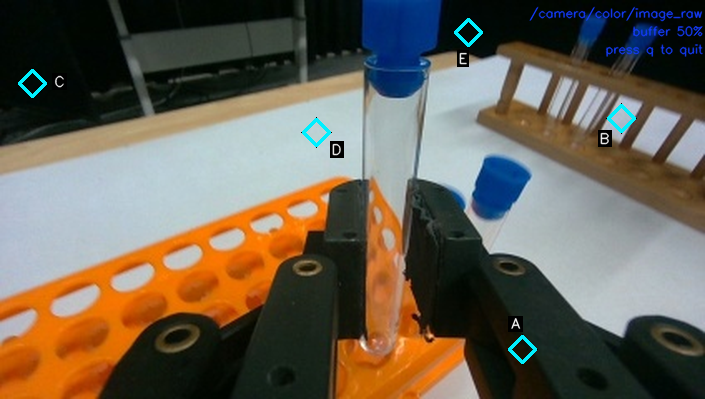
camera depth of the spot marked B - 44.0 cm
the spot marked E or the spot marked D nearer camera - the spot marked D
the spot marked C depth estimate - 136.3 cm
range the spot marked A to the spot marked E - 141.5 cm
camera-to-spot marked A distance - 5.3 cm
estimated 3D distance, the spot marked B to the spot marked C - 183.4 cm
